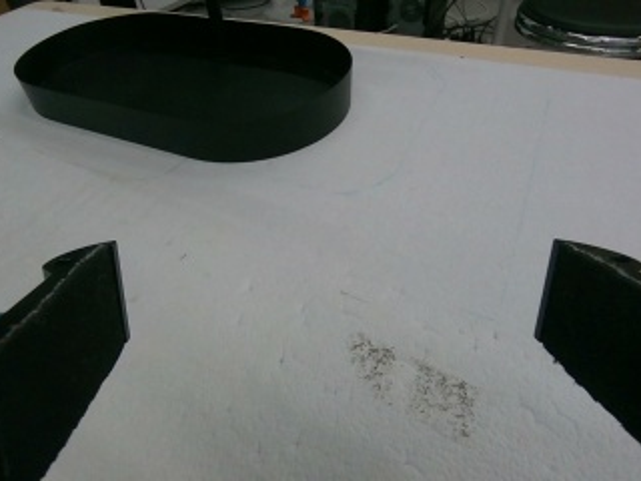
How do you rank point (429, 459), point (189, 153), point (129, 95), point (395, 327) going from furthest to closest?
point (129, 95), point (189, 153), point (395, 327), point (429, 459)

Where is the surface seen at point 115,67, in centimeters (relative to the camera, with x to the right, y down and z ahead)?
(-19.2, -16.2, 39.1)

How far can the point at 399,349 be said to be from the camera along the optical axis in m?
0.177

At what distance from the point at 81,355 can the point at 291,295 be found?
0.431 feet

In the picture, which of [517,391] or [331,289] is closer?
[517,391]

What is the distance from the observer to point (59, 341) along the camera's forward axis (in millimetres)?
64

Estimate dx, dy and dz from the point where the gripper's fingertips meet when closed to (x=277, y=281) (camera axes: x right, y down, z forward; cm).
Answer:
(-2.0, 1.3, 9.1)

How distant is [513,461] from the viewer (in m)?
0.147

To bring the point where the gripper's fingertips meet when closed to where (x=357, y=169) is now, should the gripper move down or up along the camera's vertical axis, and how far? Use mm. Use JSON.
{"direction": "up", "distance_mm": 49}

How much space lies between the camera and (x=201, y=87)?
0.352 m

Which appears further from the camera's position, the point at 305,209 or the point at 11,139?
the point at 11,139

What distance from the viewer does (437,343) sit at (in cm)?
17.9

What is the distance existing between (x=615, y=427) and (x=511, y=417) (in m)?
0.033

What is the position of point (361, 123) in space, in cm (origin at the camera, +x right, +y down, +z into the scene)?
(2.8, -8.1, 30.3)

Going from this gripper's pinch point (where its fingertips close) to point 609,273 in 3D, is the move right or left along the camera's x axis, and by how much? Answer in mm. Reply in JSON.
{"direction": "right", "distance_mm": 50}

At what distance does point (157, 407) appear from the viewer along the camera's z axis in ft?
0.528

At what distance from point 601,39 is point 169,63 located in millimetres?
839

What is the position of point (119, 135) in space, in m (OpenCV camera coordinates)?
(-0.144, -0.075, 0.300)

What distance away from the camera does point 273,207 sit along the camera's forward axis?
0.242 meters

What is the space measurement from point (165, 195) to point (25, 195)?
9.4 cm

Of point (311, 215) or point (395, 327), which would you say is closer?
point (395, 327)

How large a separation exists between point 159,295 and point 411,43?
371 millimetres

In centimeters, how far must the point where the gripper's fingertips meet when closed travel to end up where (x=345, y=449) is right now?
7.6

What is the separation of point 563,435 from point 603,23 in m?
0.967

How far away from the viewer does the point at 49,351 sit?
0.061 meters

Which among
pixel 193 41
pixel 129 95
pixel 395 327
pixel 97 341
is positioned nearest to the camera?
pixel 97 341

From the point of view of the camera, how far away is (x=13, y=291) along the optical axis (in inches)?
8.00
